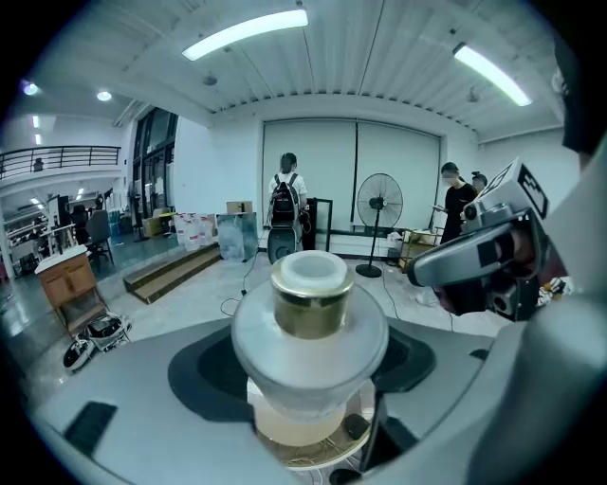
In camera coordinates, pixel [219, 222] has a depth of 2.21 m.
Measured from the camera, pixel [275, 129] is 2.32 m away.
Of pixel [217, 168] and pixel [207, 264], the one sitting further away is pixel [217, 168].
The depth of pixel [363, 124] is 2.08 m.
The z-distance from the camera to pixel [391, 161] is 2.20 m.
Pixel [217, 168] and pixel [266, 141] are 1.14 m apart.
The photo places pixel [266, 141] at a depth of 2.41 m.
